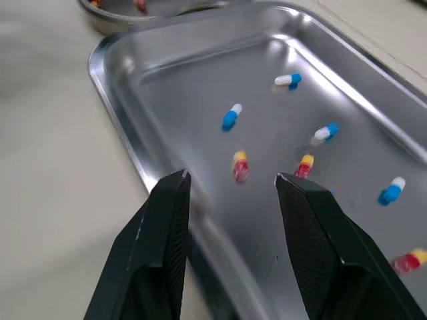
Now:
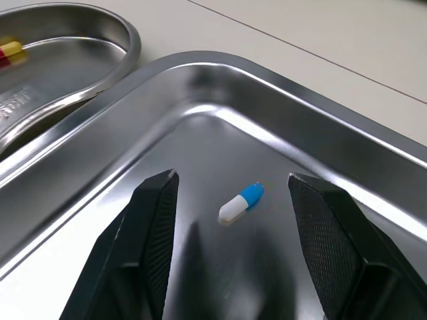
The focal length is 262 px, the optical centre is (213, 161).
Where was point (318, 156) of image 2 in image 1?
[346, 73]
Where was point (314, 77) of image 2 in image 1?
[365, 43]
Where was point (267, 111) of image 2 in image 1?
[325, 41]
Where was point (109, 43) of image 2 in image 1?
out of view
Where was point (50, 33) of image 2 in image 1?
out of view
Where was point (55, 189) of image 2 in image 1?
[198, 35]
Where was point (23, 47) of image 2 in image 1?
out of view
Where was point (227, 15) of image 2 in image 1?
out of view
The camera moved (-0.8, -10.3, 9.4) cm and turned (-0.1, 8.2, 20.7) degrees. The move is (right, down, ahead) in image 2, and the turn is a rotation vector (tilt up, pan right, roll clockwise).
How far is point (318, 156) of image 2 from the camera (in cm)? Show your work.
Match in image 1: (346, 73)
Lens distortion: small
Corrected for the turn = (346, 73) rotated by (0.1, -8.2, -20.7) degrees = (266, 44)
Parallax in y = 44 - 156 = -112 px
Pixels from centre = 44 - 161 = -117 px
Depth = (focal length · move down - pixels from centre · move ahead) / parallax = (262 · (-10.3) - (-117) · 9.4) / (-112) = (-2698.6 - (-1099.8)) / (-112) = -1598.8 / (-112) = 14.3 cm
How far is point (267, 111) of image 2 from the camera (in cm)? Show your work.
Match in image 1: (325, 41)
Lens distortion: small
Corrected for the turn = (325, 41) rotated by (0.1, -8.2, -20.7) degrees = (237, 21)
Parallax in y = 21 - 111 = -90 px
Pixels from centre = 21 - 161 = -140 px
Depth = (focal length · move down - pixels from centre · move ahead) / parallax = (262 · (-10.3) - (-140) · 9.4) / (-90) = (-2698.6 - (-1316)) / (-90) = -1382.6 / (-90) = 15.4 cm
